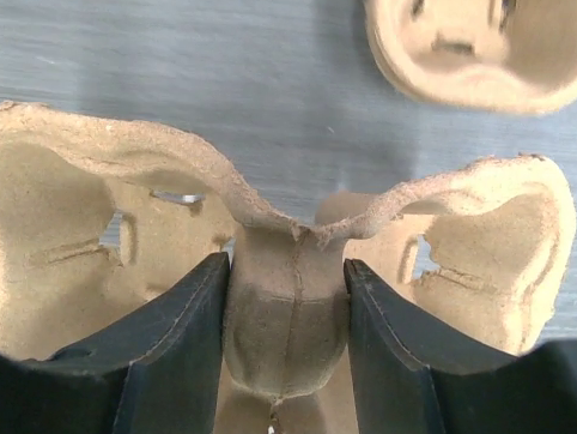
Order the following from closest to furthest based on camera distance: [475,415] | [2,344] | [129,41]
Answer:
1. [475,415]
2. [2,344]
3. [129,41]

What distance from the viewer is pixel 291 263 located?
0.12m

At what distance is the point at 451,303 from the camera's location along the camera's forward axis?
18.0 centimetres

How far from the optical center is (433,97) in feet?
0.62

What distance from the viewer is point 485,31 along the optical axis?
22.6cm

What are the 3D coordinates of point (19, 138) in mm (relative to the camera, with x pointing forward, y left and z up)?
(129, 74, 22)

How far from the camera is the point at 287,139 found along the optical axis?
0.796 ft

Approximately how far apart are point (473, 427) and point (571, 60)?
0.19 metres

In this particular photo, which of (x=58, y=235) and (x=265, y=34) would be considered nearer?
(x=58, y=235)

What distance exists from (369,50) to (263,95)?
58 millimetres

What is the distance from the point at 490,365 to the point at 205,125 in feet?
0.65

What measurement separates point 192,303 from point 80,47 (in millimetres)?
179

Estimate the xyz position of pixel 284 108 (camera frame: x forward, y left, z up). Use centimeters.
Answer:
(24.0, 0.2, 5.5)

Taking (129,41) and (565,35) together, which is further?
(129,41)

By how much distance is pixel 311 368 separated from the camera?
0.13 meters

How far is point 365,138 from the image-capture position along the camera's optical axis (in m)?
0.24

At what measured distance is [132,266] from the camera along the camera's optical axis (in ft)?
0.58

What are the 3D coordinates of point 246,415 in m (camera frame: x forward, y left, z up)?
(0.148, 0.013, -0.063)

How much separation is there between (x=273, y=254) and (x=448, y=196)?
5.2cm

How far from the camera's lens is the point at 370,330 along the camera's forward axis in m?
0.10

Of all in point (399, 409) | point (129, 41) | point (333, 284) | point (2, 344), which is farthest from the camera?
point (129, 41)

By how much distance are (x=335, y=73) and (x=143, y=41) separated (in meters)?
0.10

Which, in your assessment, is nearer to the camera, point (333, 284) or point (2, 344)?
point (333, 284)
